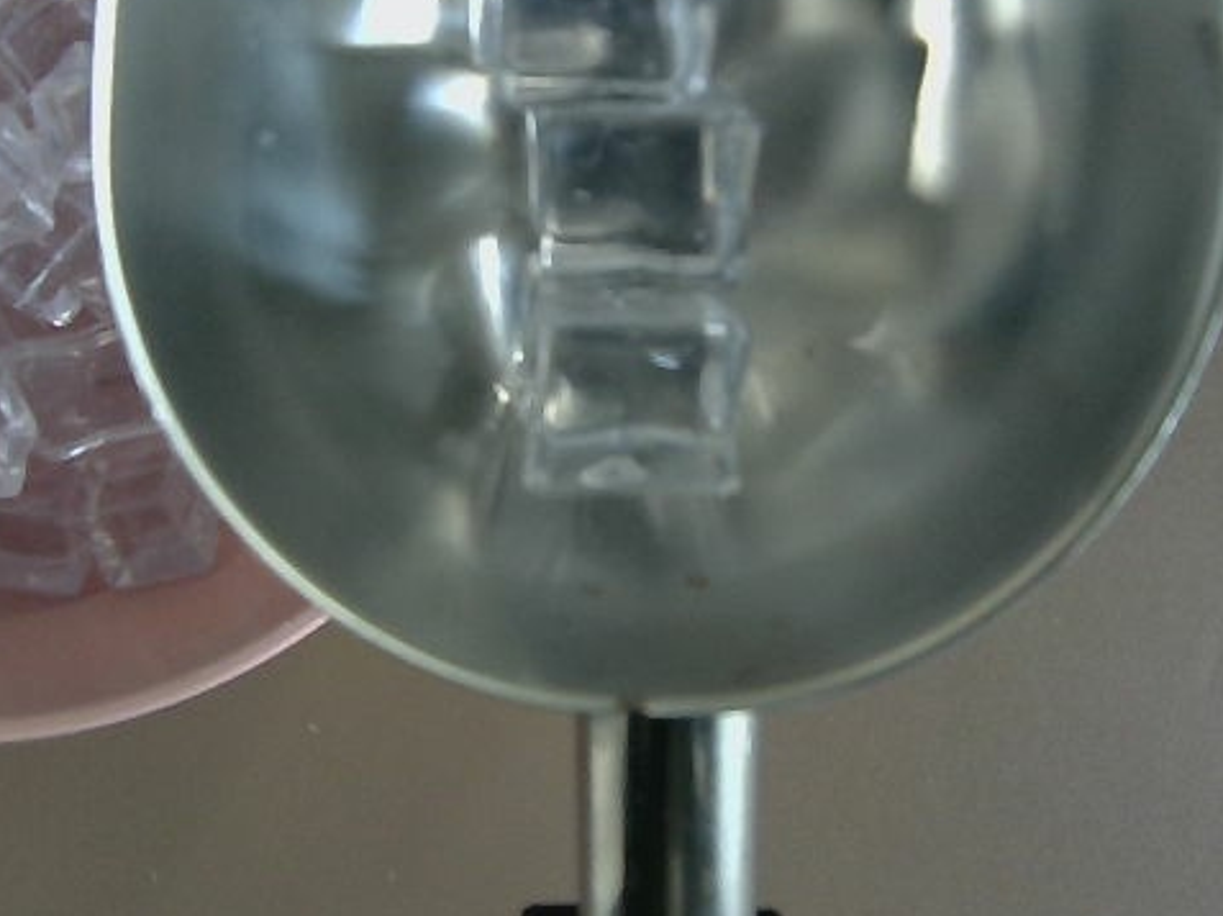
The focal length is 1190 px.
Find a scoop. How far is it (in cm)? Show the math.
Position in the image: (957, 360)
Endpoints: (121, 330), (1216, 330)
Size in the image = 1216 − 121 = 1095 px
Actual size ≈ 10.1 cm
Distance = focal length × actual size / size in the image = 1190 × 10.1 / 1095 = 11.0 cm
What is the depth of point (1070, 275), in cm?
11.6
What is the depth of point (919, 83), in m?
0.12
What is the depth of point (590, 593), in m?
0.11
